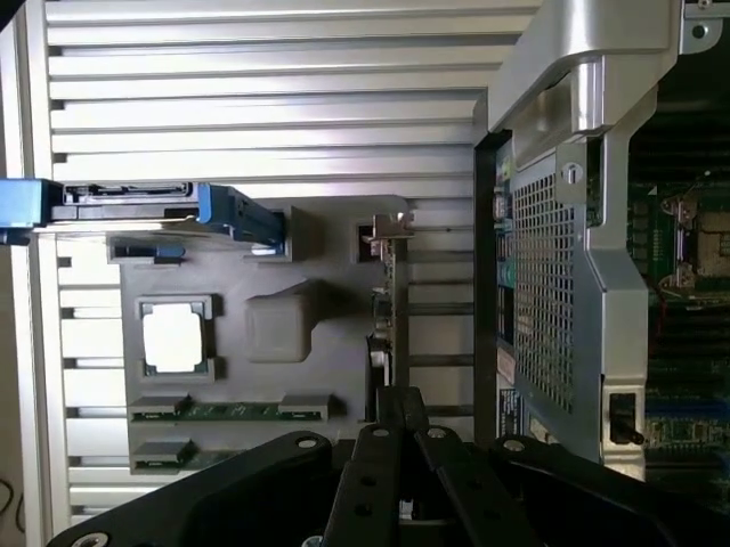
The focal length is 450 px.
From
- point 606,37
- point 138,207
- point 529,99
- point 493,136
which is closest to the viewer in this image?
point 606,37

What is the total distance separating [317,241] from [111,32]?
227 mm

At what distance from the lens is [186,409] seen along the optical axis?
332 mm

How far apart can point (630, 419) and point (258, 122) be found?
30.5 cm

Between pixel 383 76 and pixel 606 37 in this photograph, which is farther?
pixel 383 76

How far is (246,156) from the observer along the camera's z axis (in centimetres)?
34.3

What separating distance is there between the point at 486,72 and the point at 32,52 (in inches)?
13.66

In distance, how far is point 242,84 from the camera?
34.0 cm

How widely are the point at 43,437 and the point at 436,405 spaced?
0.314 m

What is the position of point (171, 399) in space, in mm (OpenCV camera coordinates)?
(-144, 90, 333)

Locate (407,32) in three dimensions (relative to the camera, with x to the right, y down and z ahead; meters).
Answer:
(0.032, -0.183, 0.331)

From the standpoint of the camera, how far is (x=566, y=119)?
19.3 cm

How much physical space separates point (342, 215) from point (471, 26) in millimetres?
169

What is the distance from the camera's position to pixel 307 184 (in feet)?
1.123

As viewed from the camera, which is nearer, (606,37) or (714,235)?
(606,37)

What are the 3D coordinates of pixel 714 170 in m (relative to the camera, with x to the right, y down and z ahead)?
(0.243, -0.075, 0.308)

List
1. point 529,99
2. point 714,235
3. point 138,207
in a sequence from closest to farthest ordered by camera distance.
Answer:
point 138,207 < point 529,99 < point 714,235

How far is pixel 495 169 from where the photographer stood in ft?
1.034

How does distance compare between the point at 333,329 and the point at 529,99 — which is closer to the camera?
the point at 529,99

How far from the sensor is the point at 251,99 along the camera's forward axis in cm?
34.1

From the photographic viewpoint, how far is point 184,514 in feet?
0.251

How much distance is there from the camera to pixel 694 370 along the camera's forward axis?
1.039ft

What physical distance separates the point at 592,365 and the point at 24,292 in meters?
0.400
